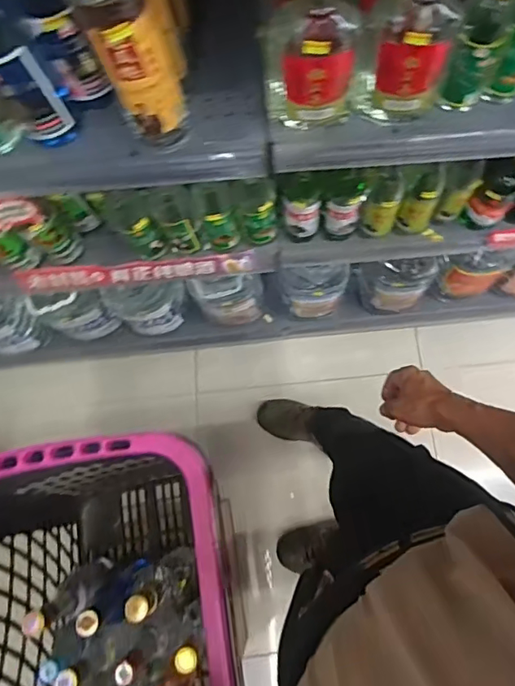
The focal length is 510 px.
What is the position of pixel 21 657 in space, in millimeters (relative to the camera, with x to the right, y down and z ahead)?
(-329, 442, 819)

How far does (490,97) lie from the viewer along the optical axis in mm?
576

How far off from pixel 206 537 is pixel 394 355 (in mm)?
879

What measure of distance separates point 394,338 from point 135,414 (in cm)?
69.8

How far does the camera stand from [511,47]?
0.476 m

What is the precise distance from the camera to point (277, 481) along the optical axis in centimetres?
132.4

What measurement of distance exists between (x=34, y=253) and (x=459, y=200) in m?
0.723

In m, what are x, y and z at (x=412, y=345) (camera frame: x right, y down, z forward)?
(0.422, 0.005, 1.339)

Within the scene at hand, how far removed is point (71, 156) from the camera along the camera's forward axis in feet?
2.278

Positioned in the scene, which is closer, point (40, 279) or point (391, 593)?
point (391, 593)

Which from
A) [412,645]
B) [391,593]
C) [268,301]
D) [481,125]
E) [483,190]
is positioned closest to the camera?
[412,645]

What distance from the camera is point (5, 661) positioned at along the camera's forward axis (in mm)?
788

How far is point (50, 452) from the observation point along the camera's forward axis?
63.7 cm

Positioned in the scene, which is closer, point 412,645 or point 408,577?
point 412,645

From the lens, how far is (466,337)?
1459mm

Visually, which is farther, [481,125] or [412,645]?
[481,125]

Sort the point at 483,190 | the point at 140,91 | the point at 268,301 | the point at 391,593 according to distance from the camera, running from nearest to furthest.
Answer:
the point at 391,593, the point at 140,91, the point at 483,190, the point at 268,301

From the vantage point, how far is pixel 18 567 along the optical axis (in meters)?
0.848

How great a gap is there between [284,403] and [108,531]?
46.9 centimetres

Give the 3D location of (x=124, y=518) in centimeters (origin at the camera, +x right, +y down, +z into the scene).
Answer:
(-24.5, 32.7, 103.7)

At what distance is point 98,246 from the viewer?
3.030 feet

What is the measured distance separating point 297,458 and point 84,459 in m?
0.767

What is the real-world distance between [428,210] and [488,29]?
0.372 metres
